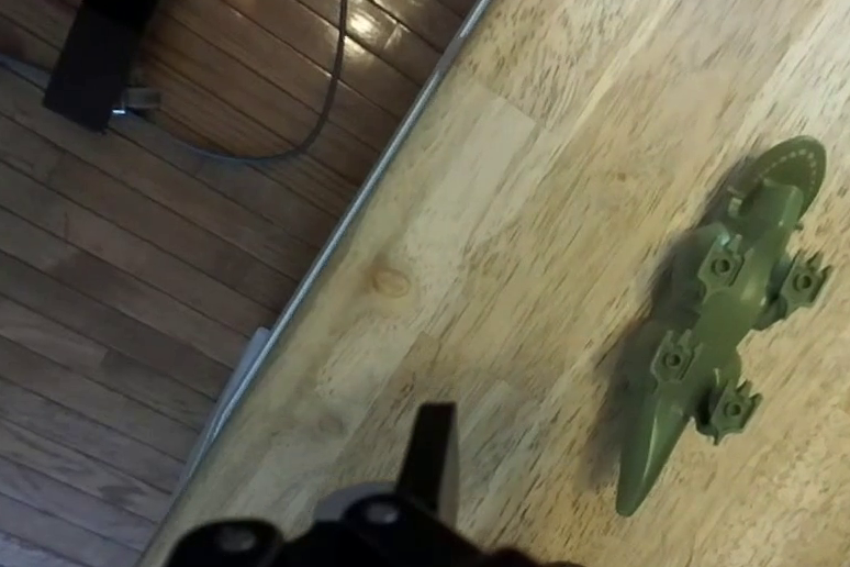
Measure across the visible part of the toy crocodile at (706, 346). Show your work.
Physical span ≈ 16.5 cm
Edges: (617, 509), (817, 143)
Span in the image = √((817 − 617)² + (509 − 143)²) = 417 px
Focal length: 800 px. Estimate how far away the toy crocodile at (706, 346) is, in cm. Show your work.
Depth = focal length × physical span / span in the image = 800 × 16.5 / 417 = 31.7 cm
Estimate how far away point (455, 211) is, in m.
0.326
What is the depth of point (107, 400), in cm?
125.5
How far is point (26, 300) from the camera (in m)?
1.179
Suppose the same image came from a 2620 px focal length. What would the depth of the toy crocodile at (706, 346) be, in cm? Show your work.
Depth = focal length × physical span / span in the image = 2620 × 16.5 / 417 = 103.7 cm
